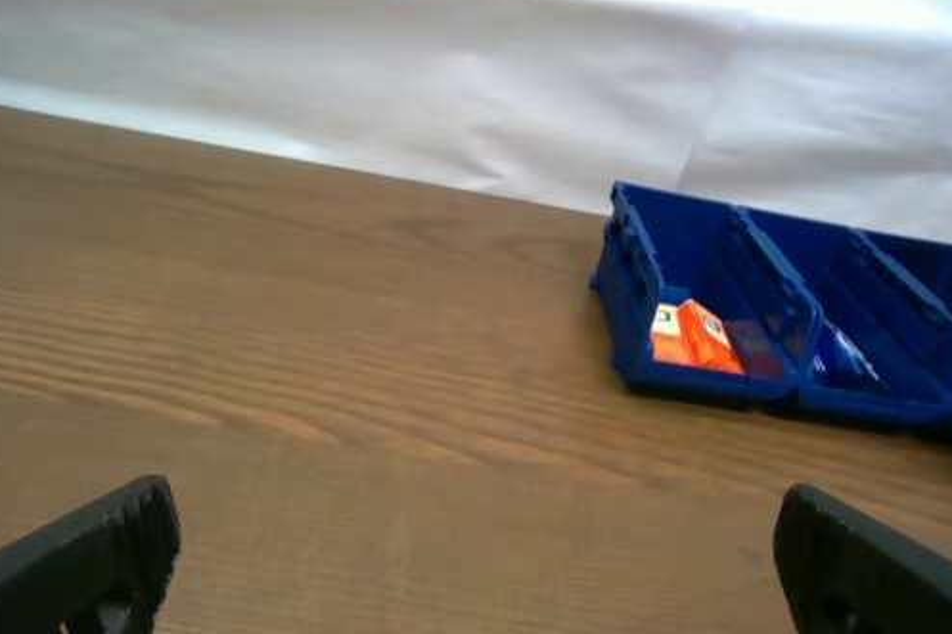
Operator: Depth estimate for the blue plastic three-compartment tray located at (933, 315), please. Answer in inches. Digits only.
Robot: 15.4
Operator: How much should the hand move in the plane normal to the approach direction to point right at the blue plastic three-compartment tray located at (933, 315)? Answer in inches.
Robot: right 11.0, down 4.5
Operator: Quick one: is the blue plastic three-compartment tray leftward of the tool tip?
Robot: no
